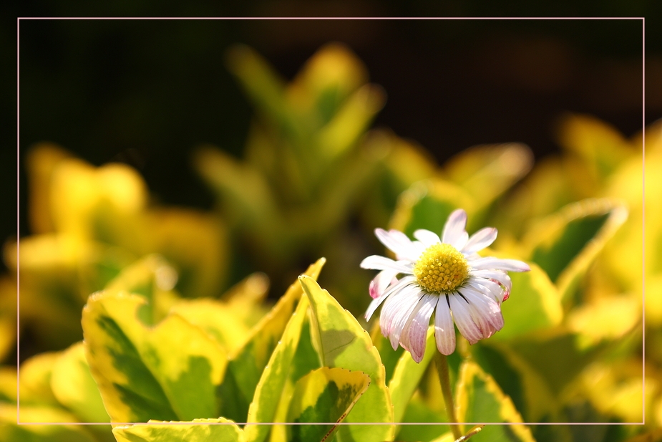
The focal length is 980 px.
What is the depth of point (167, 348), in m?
0.160
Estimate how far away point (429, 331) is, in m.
0.141
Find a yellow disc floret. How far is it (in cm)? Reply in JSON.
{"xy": [441, 268], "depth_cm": 13.8}
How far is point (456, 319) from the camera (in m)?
0.136
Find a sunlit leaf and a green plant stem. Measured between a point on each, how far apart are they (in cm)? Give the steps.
Sunlit leaf: pixel (258, 352), depth ≈ 16.1 cm
Green plant stem: pixel (447, 392), depth ≈ 14.6 cm
Difference across the image ≈ 3.0 cm
Depth difference = 16.1 - 14.6 = 1.5 cm
Distance = √(difference across the image² + depth difference²) = √(3.0² + 1.5²) = 3.4 cm
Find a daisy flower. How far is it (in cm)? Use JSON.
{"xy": [439, 286], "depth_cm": 13.7}
